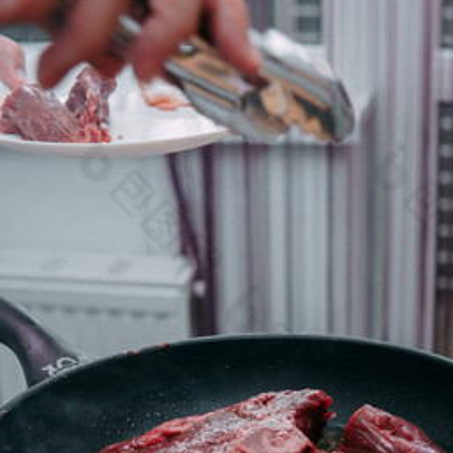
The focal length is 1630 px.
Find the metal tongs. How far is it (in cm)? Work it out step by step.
Pixel: (258, 96)
Edges: (111, 43), (353, 117)
Size in pixels = sqrt((353 - 111)^2 + (117 - 43)^2) = 253 px
Physical size: about 13.0 cm
Distance from the camera = focal length * physical size / size in pixels = 1630 * 13.0 / 253 = 83.8 cm
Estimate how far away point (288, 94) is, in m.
0.845
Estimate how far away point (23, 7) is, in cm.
74.3
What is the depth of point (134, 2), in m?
0.778
